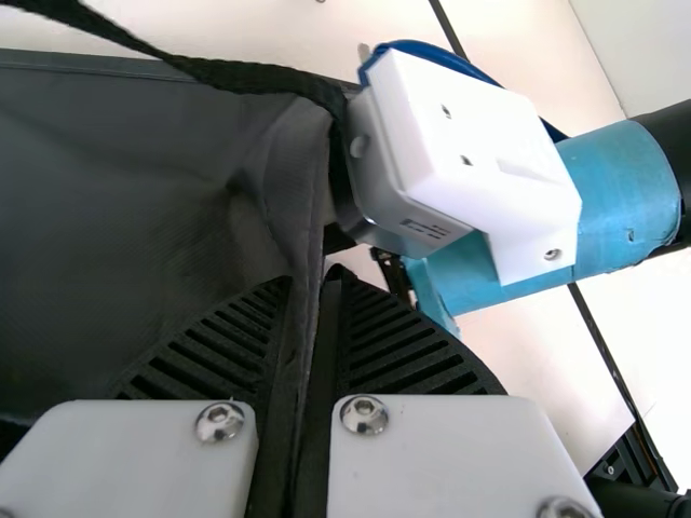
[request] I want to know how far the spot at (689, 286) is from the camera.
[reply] 0.617 m
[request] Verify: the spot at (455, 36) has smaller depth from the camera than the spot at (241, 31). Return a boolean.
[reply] False
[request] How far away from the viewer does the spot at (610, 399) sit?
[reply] 0.483 m
